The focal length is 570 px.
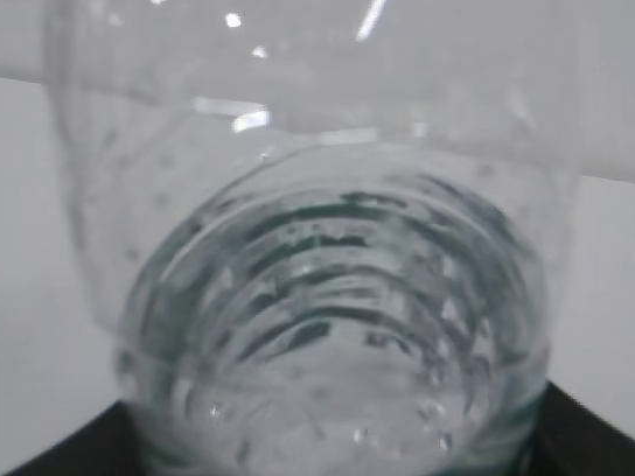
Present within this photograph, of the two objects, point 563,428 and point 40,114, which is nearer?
point 563,428

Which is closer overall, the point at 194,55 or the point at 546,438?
the point at 546,438

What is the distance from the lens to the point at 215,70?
1.318 feet

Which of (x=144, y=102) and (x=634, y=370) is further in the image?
(x=144, y=102)

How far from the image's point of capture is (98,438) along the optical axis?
0.08m

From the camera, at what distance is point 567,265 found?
36.2 cm

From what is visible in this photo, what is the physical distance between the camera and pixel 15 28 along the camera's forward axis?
0.59 m

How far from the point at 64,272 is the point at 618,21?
418 millimetres

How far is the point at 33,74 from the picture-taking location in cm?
62.2

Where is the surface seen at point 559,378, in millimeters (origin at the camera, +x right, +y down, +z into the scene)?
(121, 70, 285)

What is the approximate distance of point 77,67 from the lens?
1.383 feet

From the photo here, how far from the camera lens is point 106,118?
1.371 feet

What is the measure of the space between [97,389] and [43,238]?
0.16 meters

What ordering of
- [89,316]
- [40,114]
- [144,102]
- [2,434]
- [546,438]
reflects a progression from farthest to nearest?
1. [40,114]
2. [144,102]
3. [89,316]
4. [2,434]
5. [546,438]

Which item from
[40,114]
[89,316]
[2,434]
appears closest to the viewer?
[2,434]

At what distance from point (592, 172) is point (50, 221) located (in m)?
0.43

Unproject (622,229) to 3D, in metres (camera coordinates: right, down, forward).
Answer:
(0.212, -0.006, 0.392)

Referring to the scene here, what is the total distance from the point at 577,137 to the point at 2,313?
0.42 meters

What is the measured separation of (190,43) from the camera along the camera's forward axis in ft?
1.30

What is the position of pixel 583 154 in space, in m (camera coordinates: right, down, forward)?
(0.220, -0.069, 0.466)

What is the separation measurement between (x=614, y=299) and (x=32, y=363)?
0.33 metres

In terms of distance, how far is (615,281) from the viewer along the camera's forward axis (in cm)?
34.6

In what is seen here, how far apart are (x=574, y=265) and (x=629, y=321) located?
5.4 centimetres
